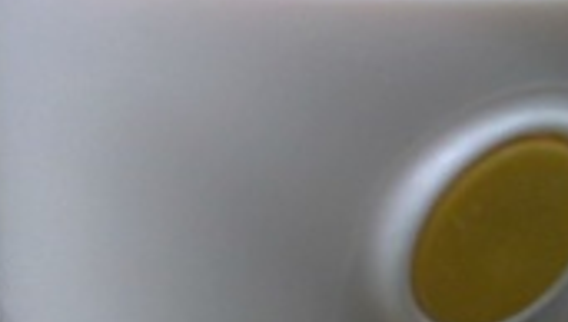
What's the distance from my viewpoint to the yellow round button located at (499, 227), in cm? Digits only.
5.6
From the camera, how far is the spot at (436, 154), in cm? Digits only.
5.1
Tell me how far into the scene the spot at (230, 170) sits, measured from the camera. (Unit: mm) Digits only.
51
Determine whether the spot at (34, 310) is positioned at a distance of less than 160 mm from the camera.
Yes
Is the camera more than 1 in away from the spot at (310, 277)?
Yes
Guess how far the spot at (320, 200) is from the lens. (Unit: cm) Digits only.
5.1
